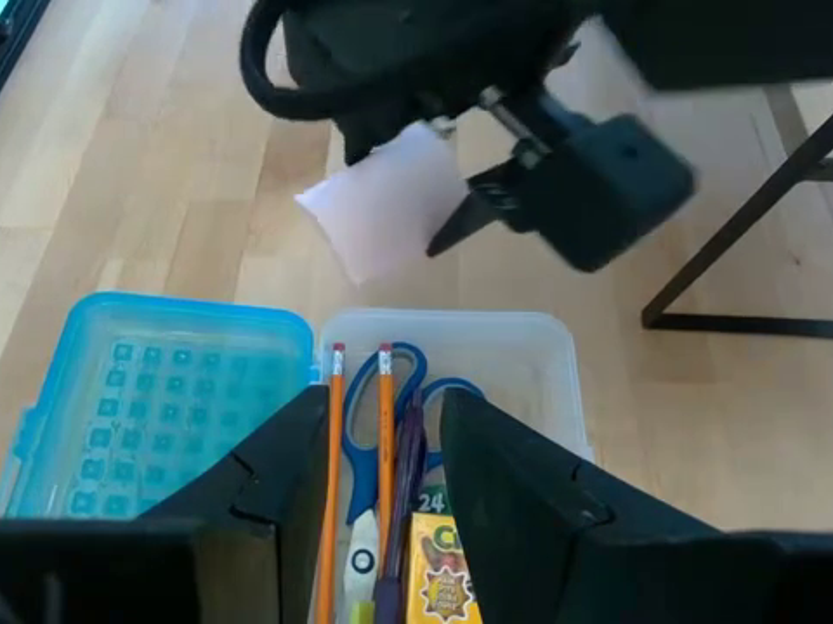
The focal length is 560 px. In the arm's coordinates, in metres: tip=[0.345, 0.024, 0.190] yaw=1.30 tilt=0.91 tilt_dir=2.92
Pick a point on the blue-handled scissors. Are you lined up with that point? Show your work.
Blue-handled scissors: pixel (360, 453)
Going straight down, the gripper lands at: (384, 562)
Gap right in the picture ~ -0.010 m
Gap up in the picture ~ 0.054 m
Picture right, in the arm's axes = (cos(yaw), sin(yaw)) = (cos(1.30), sin(1.30)) = (0.267, 0.964)
Picture up, in the arm's axes = (-sin(yaw), cos(yaw)) = (-0.964, 0.267)
Move = gap right * picture right + gap up * picture up = -0.010 * (0.267, 0.964) + 0.054 * (-0.964, 0.267) = (-0.055, 0.005) m
Goal = tip + move = (0.345, 0.024) + (-0.055, 0.005) = (0.290, 0.029) m
Length of the move = sqrt((-0.055)**2 + 0.005**2) = 0.055 m
Lined up (within 0.02 m)? 0.055 >= 0.02, so no
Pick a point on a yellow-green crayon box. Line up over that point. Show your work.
Yellow-green crayon box: pixel (432, 597)
Going straight down, the gripper lands at: (384, 562)
Gap right in the picture ~ 0.020 m
Gap up in the picture ~ -0.016 m
Picture right, in the arm's axes = (cos(yaw), sin(yaw)) = (cos(1.30), sin(1.30)) = (0.267, 0.964)
Picture up, in the arm's axes = (-sin(yaw), cos(yaw)) = (-0.964, 0.267)
Move = gap right * picture right + gap up * picture up = 0.020 * (0.267, 0.964) + (-0.016) * (-0.964, 0.267) = (0.021, 0.015) m
Goal = tip + move = (0.345, 0.024) + (0.021, 0.015) = (0.366, 0.039) m
Length of the move = sqrt(0.021**2 + 0.015**2) = 0.026 m
Already lined up (within 0.02 m)? 0.026 >= 0.02, so no
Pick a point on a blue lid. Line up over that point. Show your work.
Blue lid: pixel (176, 370)
Going straight down, the gripper lands at: (384, 562)
Gap right in the picture ~ -0.114 m
Gap up in the picture ~ 0.105 m
Picture right, in the arm's axes = (cos(yaw), sin(yaw)) = (cos(1.30), sin(1.30)) = (0.267, 0.964)
Picture up, in the arm's axes = (-sin(yaw), cos(yaw)) = (-0.964, 0.267)
Move = gap right * picture right + gap up * picture up = -0.114 * (0.267, 0.964) + 0.105 * (-0.964, 0.267) = (-0.132, -0.082) m
Goal = tip + move = (0.345, 0.024) + (-0.132, -0.082) = (0.213, -0.058) m
Length of the move = sqrt((-0.132)**2 + (-0.082)**2) = 0.155 m
Already lined up (within 0.02 m)? 0.155 >= 0.02, so no
